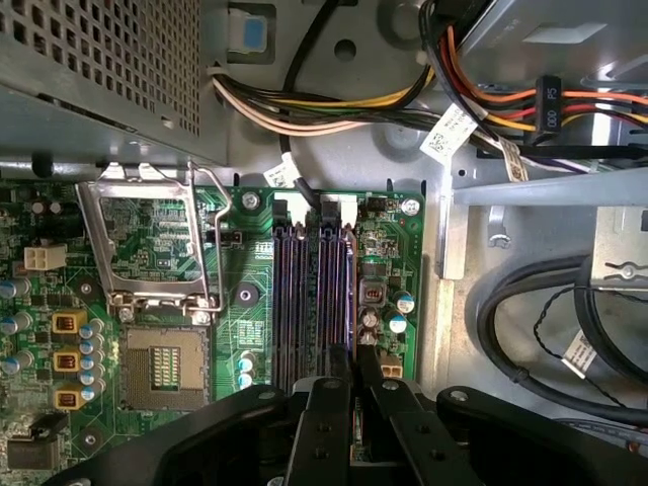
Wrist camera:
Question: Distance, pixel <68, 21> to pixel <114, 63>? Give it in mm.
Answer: 16 mm.

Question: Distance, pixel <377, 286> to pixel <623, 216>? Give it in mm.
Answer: 95 mm.

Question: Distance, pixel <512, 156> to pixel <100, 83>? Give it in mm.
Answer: 133 mm.

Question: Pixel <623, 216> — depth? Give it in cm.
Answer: 13.9 cm.

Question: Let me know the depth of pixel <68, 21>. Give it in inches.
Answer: 2.9 in.

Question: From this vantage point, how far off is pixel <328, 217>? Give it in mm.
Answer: 168 mm.

